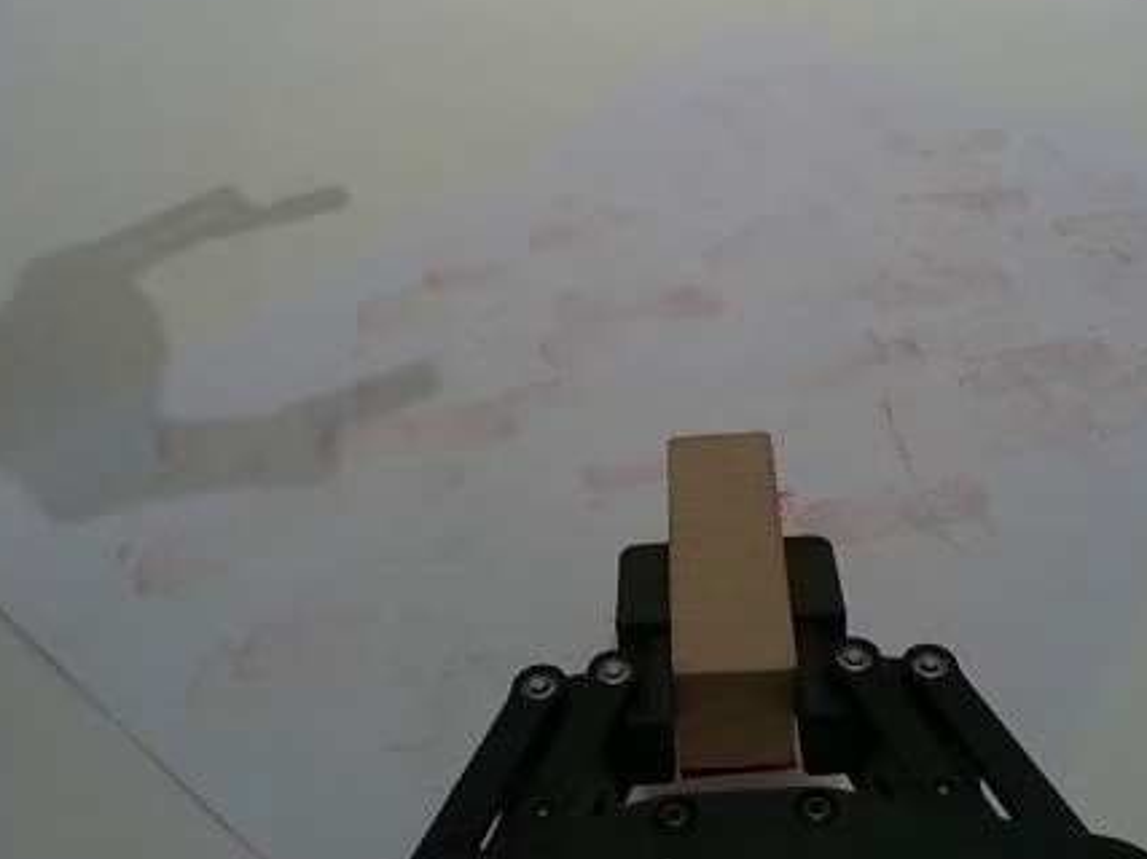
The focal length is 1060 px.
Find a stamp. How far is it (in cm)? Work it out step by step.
Pixel: (723, 567)
Endpoints: (722, 436), (739, 774)
Size in the image = √((739 - 722)² + (774 - 436)²) = 338 px
Physical size ≈ 5.3 cm
Distance = focal length · physical size / size in the image = 1060 · 5.3 / 338 = 16.6 cm
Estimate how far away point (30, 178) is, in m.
0.316
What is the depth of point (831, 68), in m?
0.378
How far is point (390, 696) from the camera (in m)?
0.196
